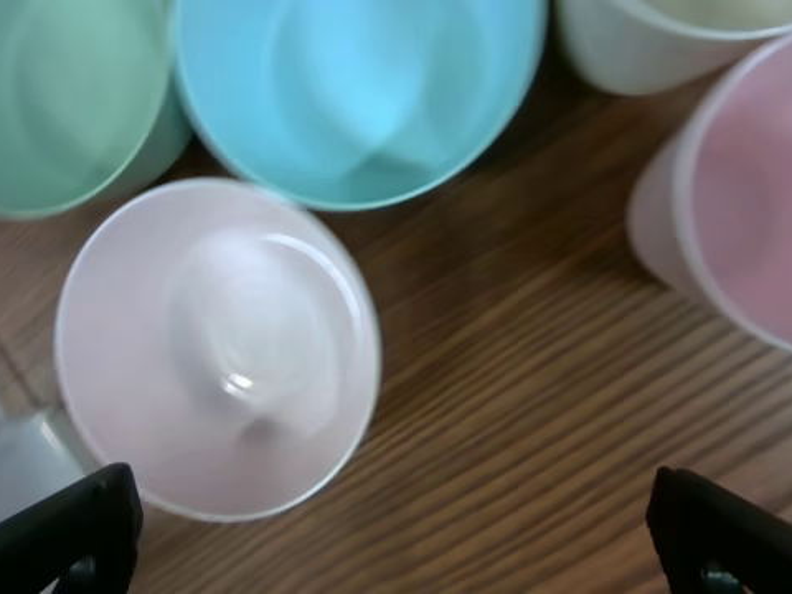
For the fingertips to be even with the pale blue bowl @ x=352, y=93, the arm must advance 16 cm.
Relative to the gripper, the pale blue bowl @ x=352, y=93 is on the left.
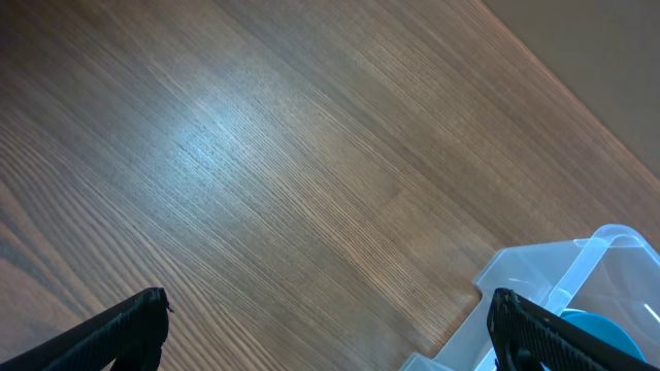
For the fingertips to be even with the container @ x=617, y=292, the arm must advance 17 cm.
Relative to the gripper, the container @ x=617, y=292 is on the right.
